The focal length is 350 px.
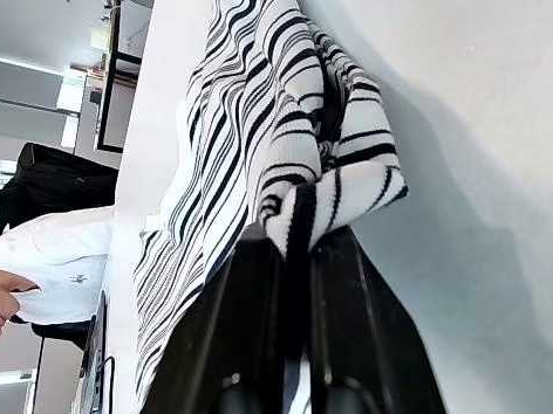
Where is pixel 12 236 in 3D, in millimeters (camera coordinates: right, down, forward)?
(-648, 74, 943)

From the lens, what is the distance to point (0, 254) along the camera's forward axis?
94.3 centimetres

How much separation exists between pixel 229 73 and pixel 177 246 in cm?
13.7

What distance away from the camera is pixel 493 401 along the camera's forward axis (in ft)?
0.247

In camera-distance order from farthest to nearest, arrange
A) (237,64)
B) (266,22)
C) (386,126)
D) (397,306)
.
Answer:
(237,64) → (266,22) → (386,126) → (397,306)

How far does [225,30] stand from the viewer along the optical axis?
0.826 feet

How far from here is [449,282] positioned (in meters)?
0.086

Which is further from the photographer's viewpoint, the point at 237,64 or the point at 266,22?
the point at 237,64

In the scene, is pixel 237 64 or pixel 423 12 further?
pixel 237 64

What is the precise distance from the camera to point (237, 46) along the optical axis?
23.4 centimetres

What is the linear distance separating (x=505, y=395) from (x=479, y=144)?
0.058m

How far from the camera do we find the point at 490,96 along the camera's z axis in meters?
0.084

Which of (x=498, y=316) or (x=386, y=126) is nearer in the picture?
(x=498, y=316)

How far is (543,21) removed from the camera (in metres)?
0.076

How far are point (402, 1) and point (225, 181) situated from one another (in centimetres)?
13.2

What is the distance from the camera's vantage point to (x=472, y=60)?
0.294 ft

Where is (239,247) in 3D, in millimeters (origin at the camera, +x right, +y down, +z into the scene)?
(-7, 8, 68)

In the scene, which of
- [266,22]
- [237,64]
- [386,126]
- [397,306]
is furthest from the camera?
[237,64]

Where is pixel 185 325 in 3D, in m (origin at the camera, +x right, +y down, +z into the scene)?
(-0.016, 0.021, 0.063)

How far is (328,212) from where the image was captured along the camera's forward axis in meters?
0.072

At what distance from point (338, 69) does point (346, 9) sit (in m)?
0.037

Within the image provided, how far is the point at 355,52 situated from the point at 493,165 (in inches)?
2.98
